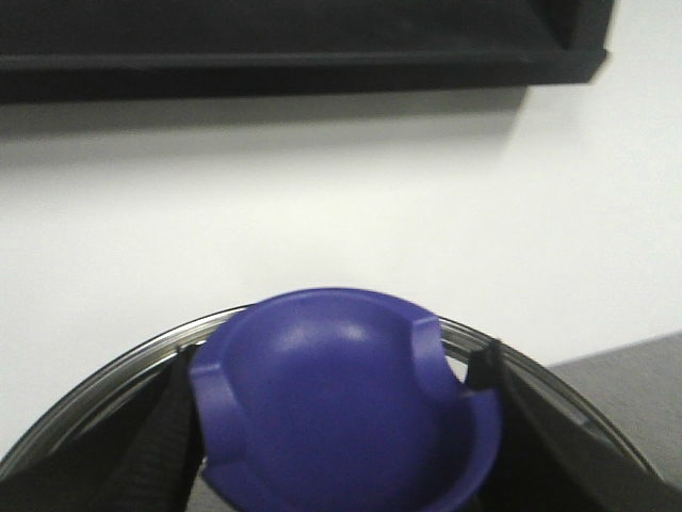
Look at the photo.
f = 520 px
the surface at (342, 245) camera depth	42 cm
the surface at (559, 354) camera depth	56 cm
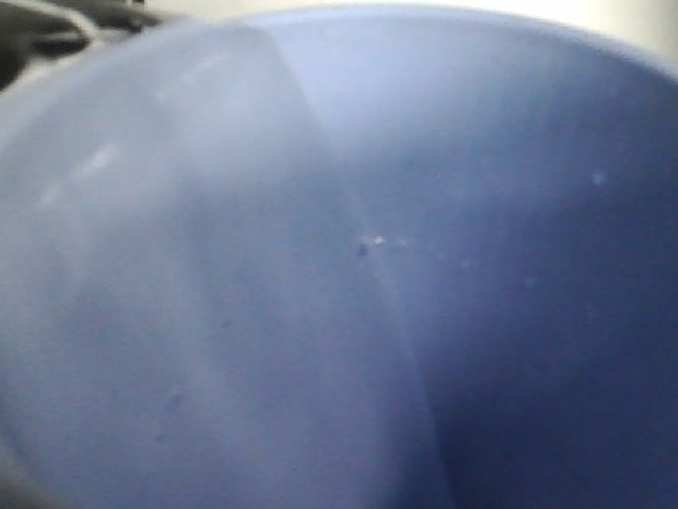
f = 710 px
the surface at (436, 26) camera depth	10 cm
the surface at (576, 362) camera depth	10 cm
